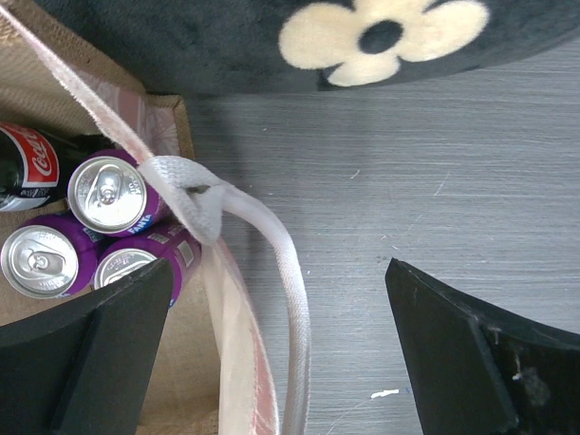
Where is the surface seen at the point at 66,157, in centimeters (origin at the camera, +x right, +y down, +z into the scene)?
(-16.3, -4.4, 26.9)

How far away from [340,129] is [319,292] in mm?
170

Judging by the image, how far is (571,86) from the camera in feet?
1.27

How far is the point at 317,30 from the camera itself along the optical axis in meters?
0.19

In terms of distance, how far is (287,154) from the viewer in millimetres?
377

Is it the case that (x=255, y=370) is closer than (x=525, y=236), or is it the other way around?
(x=255, y=370)

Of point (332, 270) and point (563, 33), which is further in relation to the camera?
point (332, 270)

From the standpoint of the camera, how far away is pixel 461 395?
0.286 feet

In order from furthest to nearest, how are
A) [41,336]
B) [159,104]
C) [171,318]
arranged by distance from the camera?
[171,318] > [159,104] > [41,336]

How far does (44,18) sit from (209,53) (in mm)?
85

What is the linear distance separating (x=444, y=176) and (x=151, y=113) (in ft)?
0.97

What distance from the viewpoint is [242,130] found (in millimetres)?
371

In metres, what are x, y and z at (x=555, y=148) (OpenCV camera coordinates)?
(0.280, -0.073, 0.395)

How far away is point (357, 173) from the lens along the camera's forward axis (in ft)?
1.26

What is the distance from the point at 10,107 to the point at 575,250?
533 mm

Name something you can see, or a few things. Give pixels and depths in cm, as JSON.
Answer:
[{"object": "cream handle", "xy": [293, 305], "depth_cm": 28.5}]

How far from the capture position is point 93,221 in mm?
261

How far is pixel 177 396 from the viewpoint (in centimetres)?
39.5
